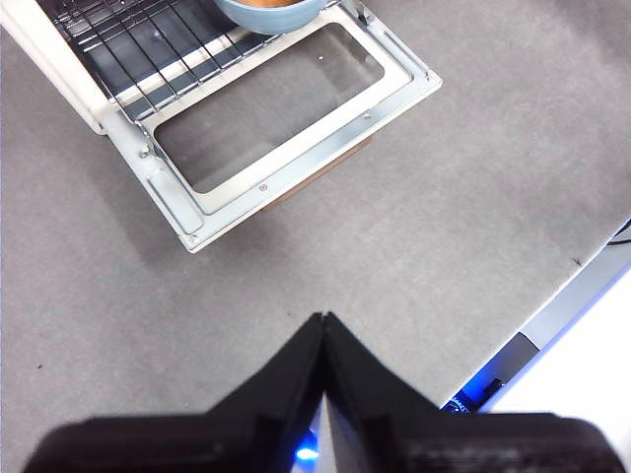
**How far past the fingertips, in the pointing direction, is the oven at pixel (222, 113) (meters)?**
About 0.389 meters

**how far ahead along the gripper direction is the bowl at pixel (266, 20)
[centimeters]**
About 30.8 centimeters

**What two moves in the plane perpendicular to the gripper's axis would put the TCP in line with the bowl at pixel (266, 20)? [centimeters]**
4.8 centimeters left and 10.9 centimeters up

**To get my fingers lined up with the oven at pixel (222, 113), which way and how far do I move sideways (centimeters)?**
10.8 centimeters left

